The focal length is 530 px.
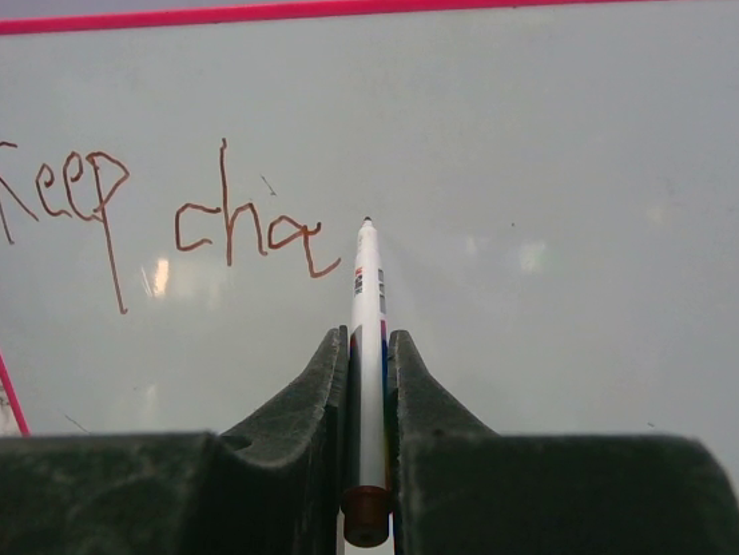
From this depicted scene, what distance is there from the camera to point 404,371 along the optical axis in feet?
0.36

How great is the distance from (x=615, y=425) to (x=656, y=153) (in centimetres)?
12.3

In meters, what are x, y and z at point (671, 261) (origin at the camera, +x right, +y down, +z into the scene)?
(0.119, -0.006, 0.199)

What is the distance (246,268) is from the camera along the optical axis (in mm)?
246

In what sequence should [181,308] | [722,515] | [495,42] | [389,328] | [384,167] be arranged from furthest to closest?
[181,308] → [389,328] → [384,167] → [495,42] → [722,515]

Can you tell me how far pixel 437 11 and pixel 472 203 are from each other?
72mm

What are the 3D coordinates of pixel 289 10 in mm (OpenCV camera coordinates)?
(-30, -101, 198)

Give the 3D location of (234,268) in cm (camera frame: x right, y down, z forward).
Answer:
(-6.2, -0.4, 24.7)

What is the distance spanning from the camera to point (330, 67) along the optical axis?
0.20 meters

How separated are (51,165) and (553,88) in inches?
8.86

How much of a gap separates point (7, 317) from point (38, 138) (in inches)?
4.21

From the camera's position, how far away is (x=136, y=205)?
0.25 m

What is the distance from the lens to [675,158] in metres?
0.18

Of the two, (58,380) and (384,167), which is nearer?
(384,167)

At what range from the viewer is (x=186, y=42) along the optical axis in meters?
0.21

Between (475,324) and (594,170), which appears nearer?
(594,170)

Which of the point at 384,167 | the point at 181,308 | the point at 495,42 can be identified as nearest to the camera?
the point at 495,42

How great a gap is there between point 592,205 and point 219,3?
27.91 inches

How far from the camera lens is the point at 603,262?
205 mm

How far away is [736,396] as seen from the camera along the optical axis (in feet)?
0.70

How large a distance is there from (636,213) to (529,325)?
63mm

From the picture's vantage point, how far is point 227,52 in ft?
0.69

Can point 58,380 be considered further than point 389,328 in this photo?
Yes
